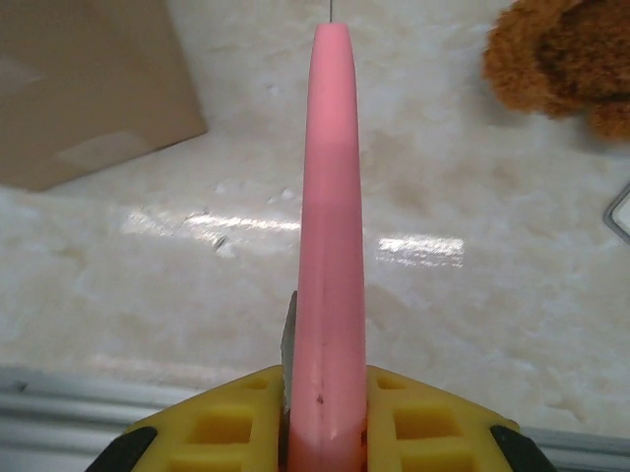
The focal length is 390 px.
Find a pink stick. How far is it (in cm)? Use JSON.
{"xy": [329, 400], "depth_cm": 6.4}
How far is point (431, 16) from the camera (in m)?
0.27
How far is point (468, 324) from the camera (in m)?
0.27
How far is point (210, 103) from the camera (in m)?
0.27
